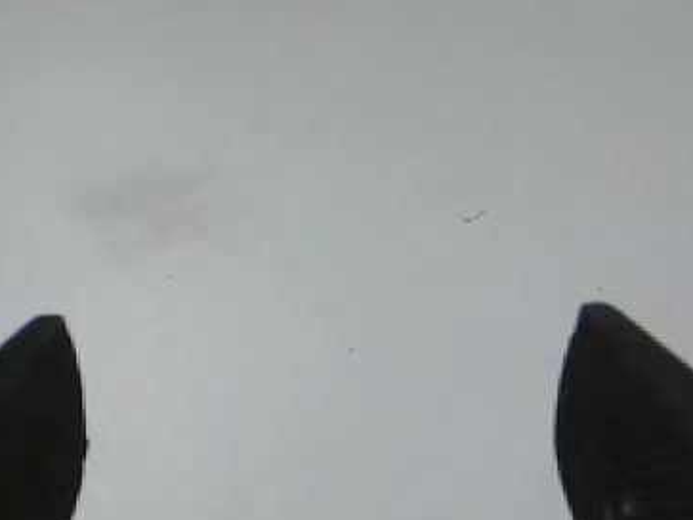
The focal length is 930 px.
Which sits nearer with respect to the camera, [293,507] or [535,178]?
[293,507]

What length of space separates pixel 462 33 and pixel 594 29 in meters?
0.052

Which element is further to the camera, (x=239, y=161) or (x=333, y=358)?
(x=239, y=161)

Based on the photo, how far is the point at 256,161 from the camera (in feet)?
1.159

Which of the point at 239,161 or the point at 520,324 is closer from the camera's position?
the point at 520,324

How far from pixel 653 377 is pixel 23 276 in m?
0.280

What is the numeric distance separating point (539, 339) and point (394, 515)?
0.076m

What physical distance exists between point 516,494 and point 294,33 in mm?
195

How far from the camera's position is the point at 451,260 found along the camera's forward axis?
0.336 m

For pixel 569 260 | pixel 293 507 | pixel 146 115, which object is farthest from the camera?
pixel 146 115

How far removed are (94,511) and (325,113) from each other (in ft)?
0.537

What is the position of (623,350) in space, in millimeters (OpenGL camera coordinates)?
(31, -10, -106)

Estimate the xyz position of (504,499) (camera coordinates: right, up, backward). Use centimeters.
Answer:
(5.0, -7.6, -30.5)

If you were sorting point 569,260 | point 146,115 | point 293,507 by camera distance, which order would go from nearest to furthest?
point 293,507 < point 569,260 < point 146,115

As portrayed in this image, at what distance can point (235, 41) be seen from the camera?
0.374 m

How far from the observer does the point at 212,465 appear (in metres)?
0.311

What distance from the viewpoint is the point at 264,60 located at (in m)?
0.370

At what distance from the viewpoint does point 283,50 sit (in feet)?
1.220

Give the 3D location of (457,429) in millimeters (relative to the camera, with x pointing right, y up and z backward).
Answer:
(36, -55, -314)

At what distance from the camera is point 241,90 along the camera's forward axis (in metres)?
0.365

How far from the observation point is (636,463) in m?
0.100

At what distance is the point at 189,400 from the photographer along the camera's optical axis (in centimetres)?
32.0
